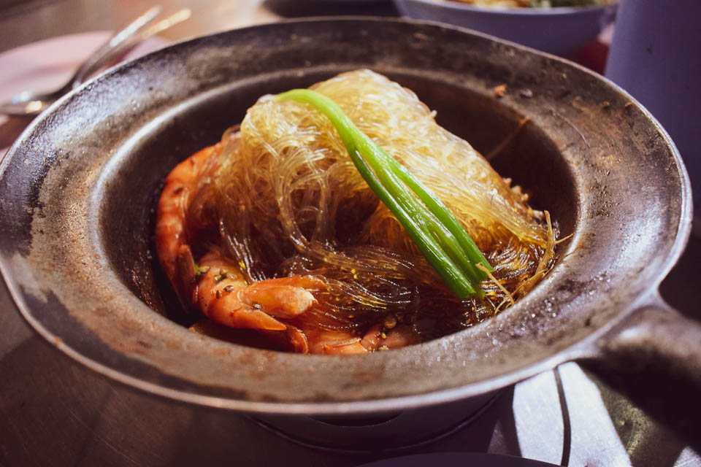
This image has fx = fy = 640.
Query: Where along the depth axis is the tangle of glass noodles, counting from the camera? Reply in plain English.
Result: In this image, the depth of the tangle of glass noodles is roughly 23 centimetres.
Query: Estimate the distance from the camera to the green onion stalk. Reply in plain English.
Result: The depth of the green onion stalk is 20 centimetres.
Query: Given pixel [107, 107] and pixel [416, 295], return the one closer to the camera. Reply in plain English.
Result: Of pixel [107, 107] and pixel [416, 295], the shallower in depth is pixel [416, 295].
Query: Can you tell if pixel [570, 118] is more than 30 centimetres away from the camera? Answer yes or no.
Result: no
